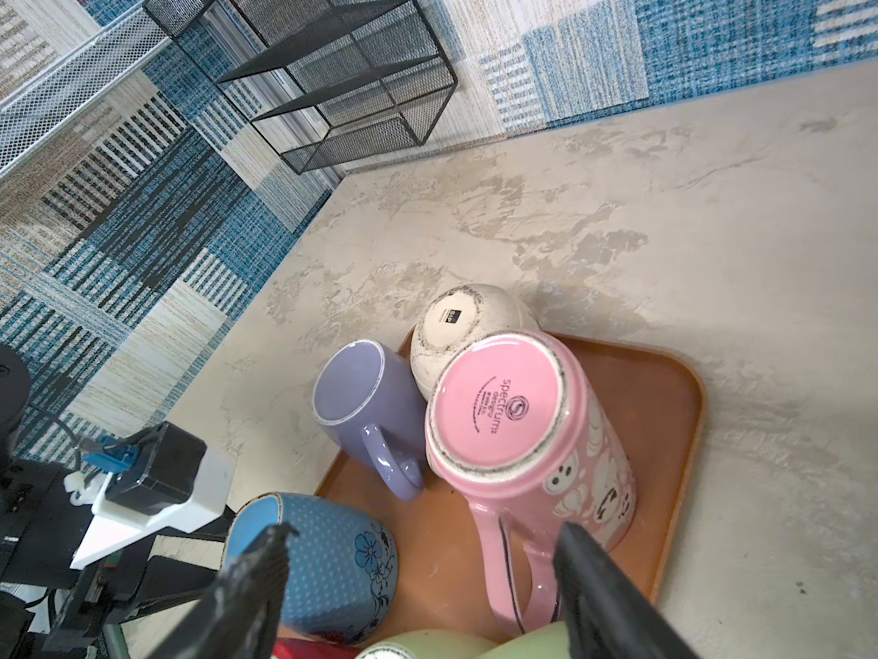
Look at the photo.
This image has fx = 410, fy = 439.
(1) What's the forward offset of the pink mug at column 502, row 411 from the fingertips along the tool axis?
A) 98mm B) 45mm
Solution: A)
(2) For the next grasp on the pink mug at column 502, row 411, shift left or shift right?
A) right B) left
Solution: A)
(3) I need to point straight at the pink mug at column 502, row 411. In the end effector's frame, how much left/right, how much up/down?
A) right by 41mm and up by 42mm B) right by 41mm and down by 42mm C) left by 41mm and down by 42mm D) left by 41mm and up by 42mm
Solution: B)
